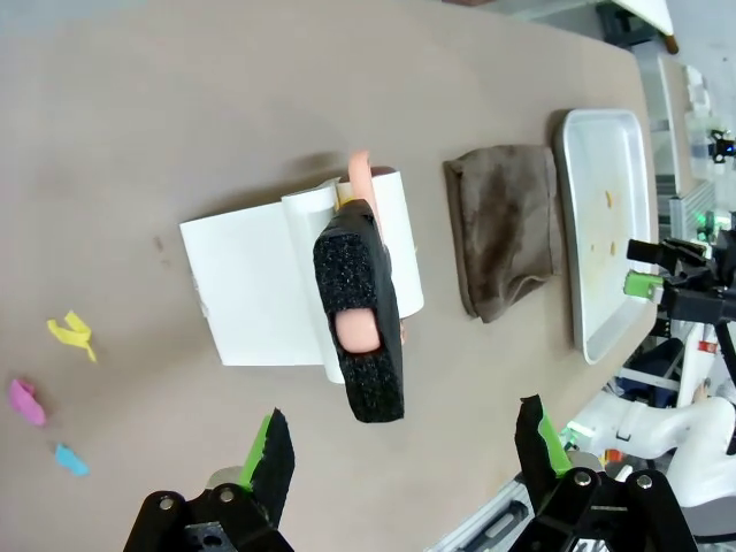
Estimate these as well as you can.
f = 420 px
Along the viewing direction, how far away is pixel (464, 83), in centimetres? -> ~37.8 cm.
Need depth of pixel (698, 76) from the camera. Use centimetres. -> ~150.1 cm.
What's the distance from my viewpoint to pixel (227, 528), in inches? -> ~3.0 in.
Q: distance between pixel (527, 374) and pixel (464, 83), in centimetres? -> ~35.1 cm.
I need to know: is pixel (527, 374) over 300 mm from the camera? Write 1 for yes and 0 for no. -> 1
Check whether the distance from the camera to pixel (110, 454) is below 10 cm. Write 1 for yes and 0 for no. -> 0
